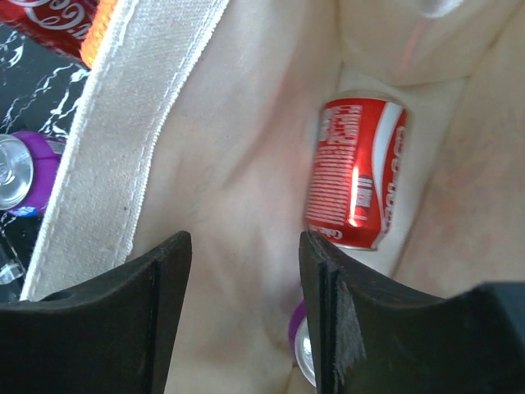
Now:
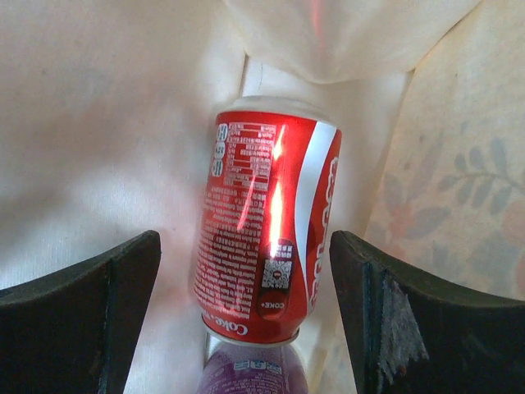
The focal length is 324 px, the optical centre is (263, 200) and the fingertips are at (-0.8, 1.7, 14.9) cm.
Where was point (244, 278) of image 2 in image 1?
[339, 199]
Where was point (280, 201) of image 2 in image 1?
[362, 150]
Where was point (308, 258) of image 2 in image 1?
[382, 190]
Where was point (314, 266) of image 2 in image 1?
[386, 197]
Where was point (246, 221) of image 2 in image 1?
[341, 164]
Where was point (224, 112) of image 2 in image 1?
[329, 101]
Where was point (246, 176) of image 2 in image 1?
[342, 137]
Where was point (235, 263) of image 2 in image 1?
[334, 190]
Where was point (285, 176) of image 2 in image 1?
[366, 135]
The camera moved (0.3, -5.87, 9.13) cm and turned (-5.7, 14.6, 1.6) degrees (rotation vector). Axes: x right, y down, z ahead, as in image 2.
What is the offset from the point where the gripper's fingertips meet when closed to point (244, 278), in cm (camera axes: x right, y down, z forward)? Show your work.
Same point in image 1: (339, 199)
Lens distortion: small
Without the rotation = (339, 199) rotated by (5.7, -14.6, -1.6) degrees = (255, 166)
Shift in y = 166 - 278 = -112 px
Pixels from centre = 166 - 200 = -34 px
Depth = (focal length * move down - pixels from centre * move ahead) / shift = (324 * (-5.87) - (-34) * 9.13) / (-112) = (-1901.88 - (-310.42)) / (-112) = -1591.46 / (-112) = 14.2 cm
Right of the camera = (x - centre x) * depth / focal length = (244 - 263) * 14.2 / 324 = -0.8 cm
Down from the camera = (y - centre y) * depth / focal length = (278 - 200) * 14.2 / 324 = 3.4 cm
Offset = (right, down, depth) - fingertips = (-0.8, 3.4, 14.2) - (-0.8, 1.7, 14.9) = (0.0, 1.7, -0.7) cm
Would the fingertips close on that exact spot? yes
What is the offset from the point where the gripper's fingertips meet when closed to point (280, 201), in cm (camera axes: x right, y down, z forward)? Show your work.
Same point in image 1: (362, 150)
Lens distortion: small
Without the rotation = (362, 150) rotated by (5.7, -14.6, -1.6) degrees = (276, 118)
Shift in y = 118 - 201 = -83 px
Pixels from centre = 118 - 200 = -82 px
Depth = (focal length * move down - pixels from centre * move ahead) / shift = (324 * (-5.87) - (-82) * 9.13) / (-83) = (-1901.88 - (-748.66)) / (-83) = -1153.22 / (-83) = 13.9 cm
Right of the camera = (x - centre x) * depth / focal length = (280 - 263) * 13.9 / 324 = 0.7 cm
Down from the camera = (y - centre y) * depth / focal length = (201 - 200) * 13.9 / 324 = 0.0 cm
Offset = (right, down, depth) - fingertips = (0.7, 0.0, 13.9) - (-0.8, 1.7, 14.9) = (1.5, -1.7, -1.0) cm
Would the fingertips close on that exact spot? no
